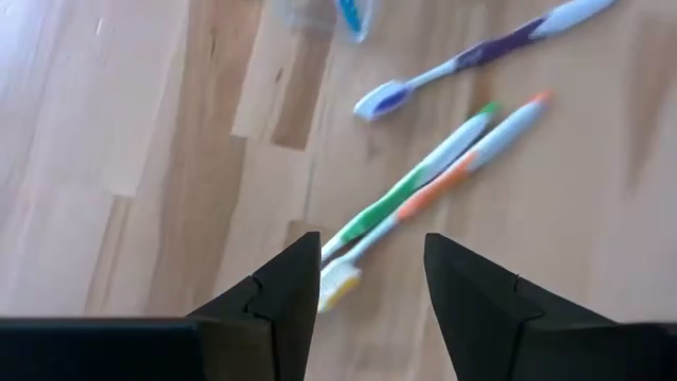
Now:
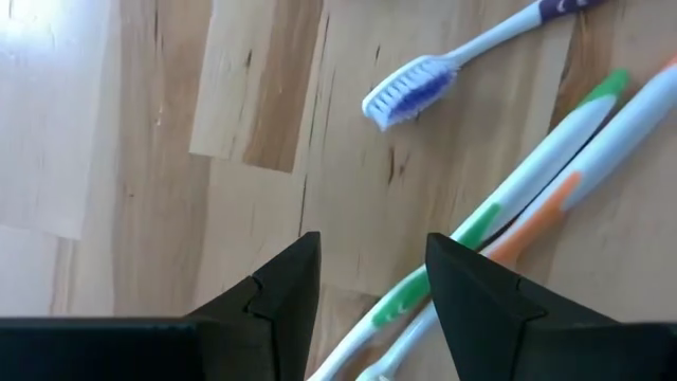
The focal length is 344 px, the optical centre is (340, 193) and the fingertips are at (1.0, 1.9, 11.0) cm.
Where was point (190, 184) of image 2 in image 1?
[230, 157]
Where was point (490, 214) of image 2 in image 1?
[420, 171]
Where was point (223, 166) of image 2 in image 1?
[256, 145]
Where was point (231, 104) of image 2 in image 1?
[264, 103]
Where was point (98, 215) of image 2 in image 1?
[152, 178]
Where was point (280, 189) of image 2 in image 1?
[296, 162]
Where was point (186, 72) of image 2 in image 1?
[233, 81]
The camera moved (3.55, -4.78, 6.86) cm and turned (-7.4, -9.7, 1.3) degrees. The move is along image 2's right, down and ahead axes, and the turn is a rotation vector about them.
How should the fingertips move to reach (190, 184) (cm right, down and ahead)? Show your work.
In image 1: (230, 157)
Lens distortion: small
Corrected for the turn = (230, 157) rotated by (7.4, 9.7, -1.3) degrees = (289, 115)
Shift in x = 289 - 190 = 99 px
Pixels from centre = 289 - 340 = -51 px
Depth = (focal length * move right - pixels from centre * move ahead) / shift = (344 * 3.55 - (-51) * 6.86) / 99 = (1221.2 - (-349.86)) / 99 = 1571.06 / 99 = 15.9 cm
Right of the camera = (x - centre x) * depth / focal length = (190 - 340) * 15.9 / 344 = -6.9 cm
Down from the camera = (y - centre y) * depth / focal length = (184 - 193) * 15.9 / 344 = -0.4 cm
Offset = (right, down, depth) - fingertips = (-6.9, -0.4, 15.9) - (1.0, 1.9, 11.0) = (-7.9, -2.3, 4.9) cm
Would the fingertips close on that exact spot? no
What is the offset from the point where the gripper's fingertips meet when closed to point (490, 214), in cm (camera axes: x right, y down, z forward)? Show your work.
In image 1: (420, 171)
Lens distortion: small
Corrected for the turn = (420, 171) rotated by (7.4, 9.7, -1.3) degrees = (486, 120)
Shift in y = 120 - 214 = -94 px
Pixels from centre = 120 - 193 = -73 px
Depth = (focal length * move down - pixels from centre * move ahead) / shift = (344 * (-4.78) - (-73) * 6.86) / (-94) = (-1644.32 - (-500.78)) / (-94) = -1143.54 / (-94) = 12.2 cm
Right of the camera = (x - centre x) * depth / focal length = (490 - 340) * 12.2 / 344 = 5.3 cm
Down from the camera = (y - centre y) * depth / focal length = (214 - 193) * 12.2 / 344 = 0.7 cm
Offset = (right, down, depth) - fingertips = (5.3, 0.7, 12.2) - (1.0, 1.9, 11.0) = (4.3, -1.2, 1.2) cm
Would the fingertips close on that exact spot? maybe
